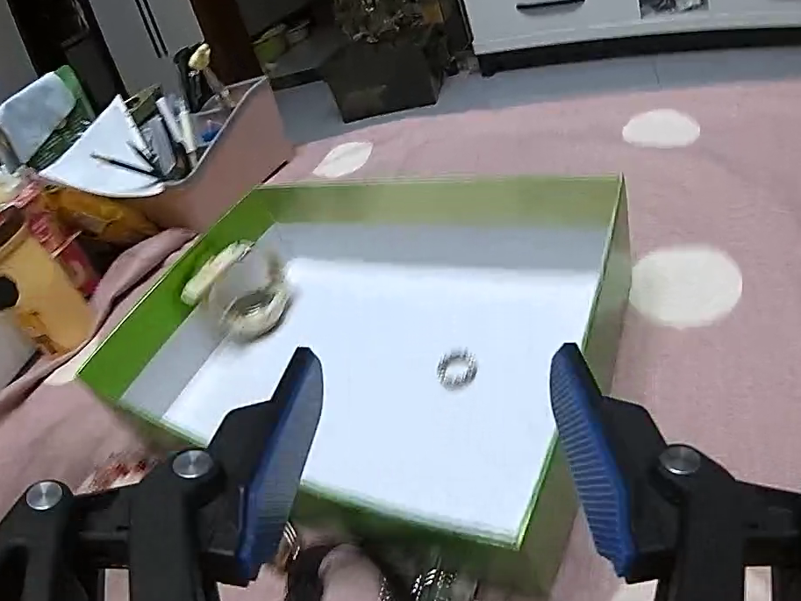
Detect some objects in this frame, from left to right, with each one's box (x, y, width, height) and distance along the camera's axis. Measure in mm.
green box: [79, 177, 552, 416]; 341 mm
silver ring: [437, 349, 40, 41]; 298 mm

